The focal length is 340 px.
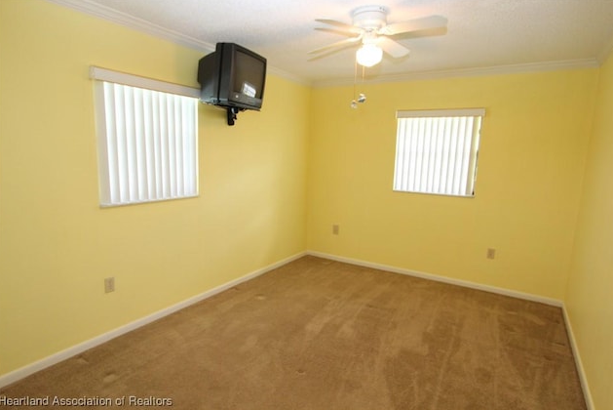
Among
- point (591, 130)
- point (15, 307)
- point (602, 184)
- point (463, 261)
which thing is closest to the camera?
point (15, 307)

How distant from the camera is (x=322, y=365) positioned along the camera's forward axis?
7.64 feet

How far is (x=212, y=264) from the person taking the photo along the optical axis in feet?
11.1

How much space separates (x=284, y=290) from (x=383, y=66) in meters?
2.60

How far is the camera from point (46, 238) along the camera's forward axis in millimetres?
2149

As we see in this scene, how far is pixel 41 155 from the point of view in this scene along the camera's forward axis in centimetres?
207

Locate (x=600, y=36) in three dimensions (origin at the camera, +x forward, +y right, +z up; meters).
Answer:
(2.48, 2.16, 1.23)

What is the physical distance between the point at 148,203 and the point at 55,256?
722 millimetres

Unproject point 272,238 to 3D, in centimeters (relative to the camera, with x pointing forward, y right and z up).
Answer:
(420, -42, -42)

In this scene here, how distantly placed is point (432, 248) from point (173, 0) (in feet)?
11.5

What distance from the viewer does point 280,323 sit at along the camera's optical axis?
2.88m

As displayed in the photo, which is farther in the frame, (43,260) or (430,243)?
(430,243)

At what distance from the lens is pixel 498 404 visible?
201 cm

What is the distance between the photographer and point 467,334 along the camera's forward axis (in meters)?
2.80

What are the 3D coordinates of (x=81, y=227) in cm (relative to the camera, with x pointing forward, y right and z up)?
(232, -154, -16)

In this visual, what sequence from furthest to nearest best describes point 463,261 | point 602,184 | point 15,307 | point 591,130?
point 463,261
point 591,130
point 602,184
point 15,307

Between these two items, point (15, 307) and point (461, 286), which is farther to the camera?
point (461, 286)

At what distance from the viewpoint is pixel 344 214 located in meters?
4.57

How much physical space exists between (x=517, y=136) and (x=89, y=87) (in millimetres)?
3783

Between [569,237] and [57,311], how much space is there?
4.39 metres

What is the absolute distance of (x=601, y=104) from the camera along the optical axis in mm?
2862

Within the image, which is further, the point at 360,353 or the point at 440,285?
the point at 440,285

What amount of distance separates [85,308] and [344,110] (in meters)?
3.45
